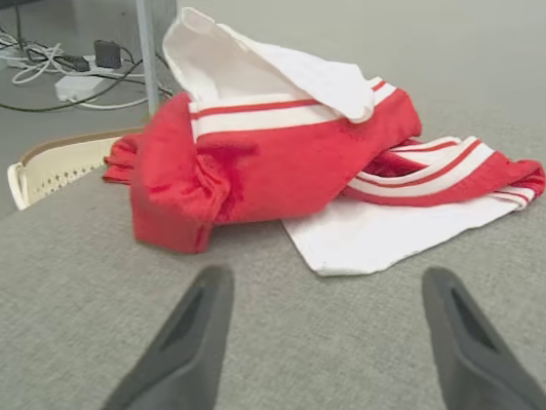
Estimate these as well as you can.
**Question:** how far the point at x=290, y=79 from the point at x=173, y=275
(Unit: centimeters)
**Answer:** About 10.9 centimetres.

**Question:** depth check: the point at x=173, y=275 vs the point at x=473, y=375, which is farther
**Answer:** The point at x=173, y=275.

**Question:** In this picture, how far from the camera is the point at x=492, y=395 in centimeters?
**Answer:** About 6.9 centimetres.

